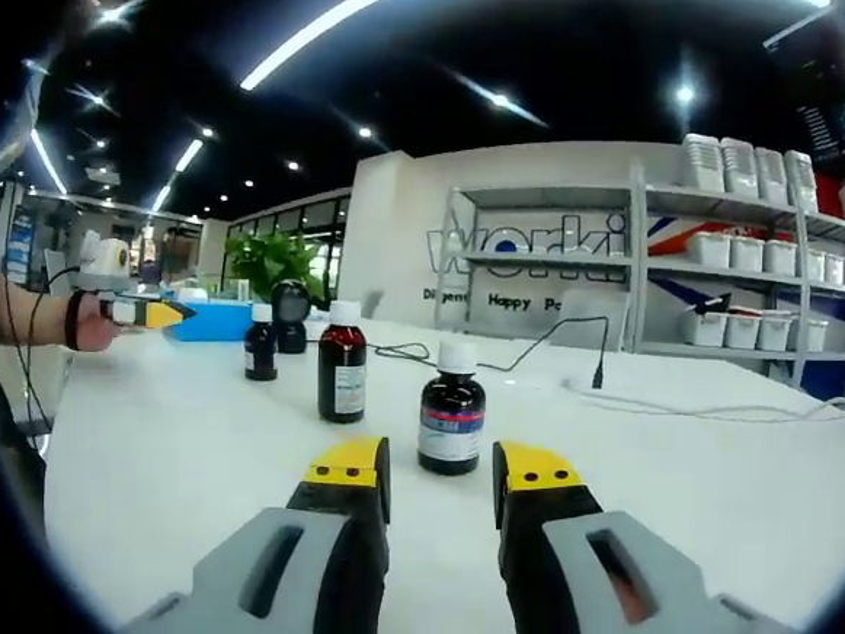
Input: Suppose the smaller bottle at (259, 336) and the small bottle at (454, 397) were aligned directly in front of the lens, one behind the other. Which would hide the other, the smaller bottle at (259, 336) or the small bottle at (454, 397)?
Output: The small bottle.
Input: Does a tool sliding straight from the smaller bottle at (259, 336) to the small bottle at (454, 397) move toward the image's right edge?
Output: Yes.
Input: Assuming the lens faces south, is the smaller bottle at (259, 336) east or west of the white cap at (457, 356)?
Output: East.
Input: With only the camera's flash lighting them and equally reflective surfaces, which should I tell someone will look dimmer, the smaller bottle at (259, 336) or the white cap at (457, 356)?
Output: The smaller bottle.
